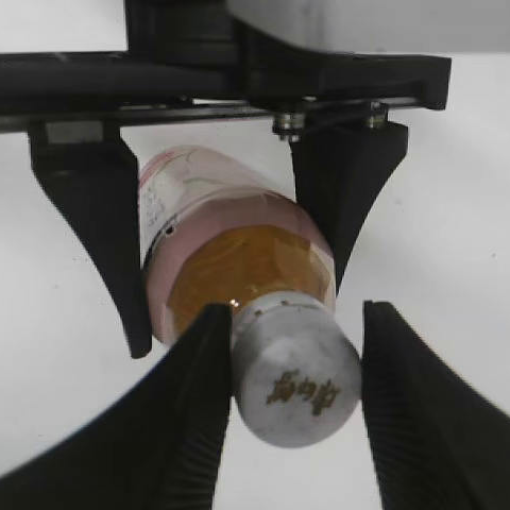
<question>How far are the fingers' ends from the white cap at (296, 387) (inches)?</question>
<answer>about 0.5 in</answer>
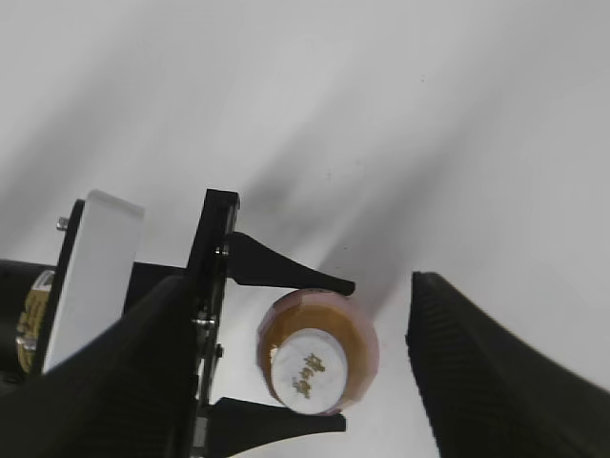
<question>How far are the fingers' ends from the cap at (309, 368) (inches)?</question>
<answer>about 2.7 in</answer>
